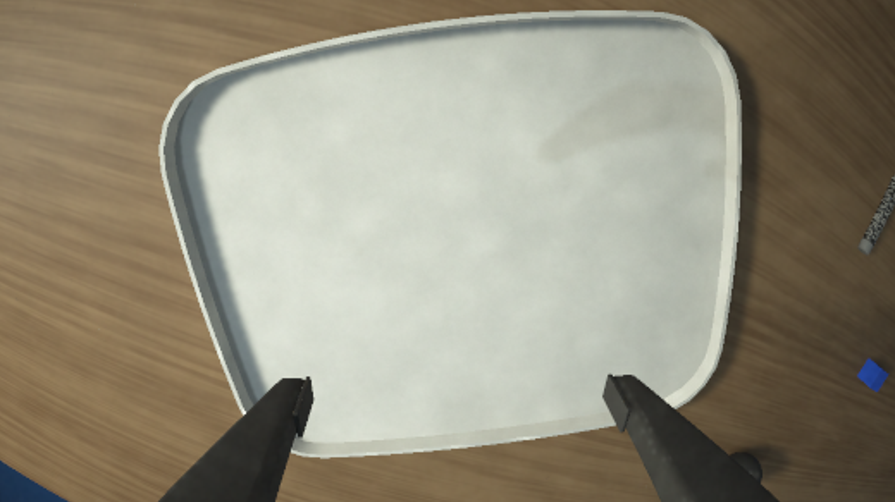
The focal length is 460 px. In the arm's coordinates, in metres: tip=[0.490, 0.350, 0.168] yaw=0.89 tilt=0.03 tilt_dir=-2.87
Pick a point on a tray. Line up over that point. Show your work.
Tray: pixel (463, 222)
Spot straight below the gripper: (447, 231)
Error right in the picture: about 0.008 m
Error up in the picture: about 0.004 m
Picture right, in the arm's axes = (cos(yaw), sin(yaw)) = (cos(0.89), sin(0.89)) = (0.629, 0.777)
Picture up, in the arm's axes = (-sin(yaw), cos(yaw)) = (-0.777, 0.629)
Move = error right * picture right + error up * picture up = 0.008 * (0.629, 0.777) + 0.004 * (-0.777, 0.629) = (0.002, 0.009) m
New position = tip + move = (0.490, 0.350) + (0.002, 0.009) = (0.492, 0.359) m
Distance to move = sqrt(0.002^2 + 0.009^2) = 0.009 m
Lined up before the move (within 0.02 m)? 0.009 < 0.02, so yes
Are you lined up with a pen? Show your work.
Pen: pixel (883, 208)
Spot straight below the gripper: (447, 231)
Error right in the picture: about 0.311 m
Error up in the picture: about 0.036 m
Picture right, in the arm's axes = (cos(yaw), sin(yaw)) = (cos(0.89), sin(0.89)) = (0.629, 0.777)
Picture up, in the arm's axes = (-sin(yaw), cos(yaw)) = (-0.777, 0.629)
Move = error right * picture right + error up * picture up = 0.311 * (0.629, 0.777) + 0.036 * (-0.777, 0.629) = (0.168, 0.264) m
New position = tip + move = (0.490, 0.350) + (0.168, 0.264) = (0.658, 0.614) m
Distance to move = sqrt(0.168^2 + 0.264^2) = 0.313 m
Lined up (within 0.02 m)? 0.313 >= 0.02, so no
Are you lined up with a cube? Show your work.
Cube: pixel (873, 375)
Spot straight below the gripper: (447, 231)
Error right in the picture: about 0.368 m
Error up in the picture: about -0.101 m
Picture right, in the arm's axes = (cos(yaw), sin(yaw)) = (cos(0.89), sin(0.89)) = (0.629, 0.777)
Picture up, in the arm's axes = (-sin(yaw), cos(yaw)) = (-0.777, 0.629)
Move = error right * picture right + error up * picture up = 0.368 * (0.629, 0.777) + (-0.101) * (-0.777, 0.629) = (0.310, 0.222) m
New position = tip + move = (0.490, 0.350) + (0.310, 0.222) = (0.800, 0.572) m
Distance to move = sqrt(0.310^2 + 0.222^2) = 0.381 m
Lined up (within 0.02 m)? 0.381 >= 0.02, so no
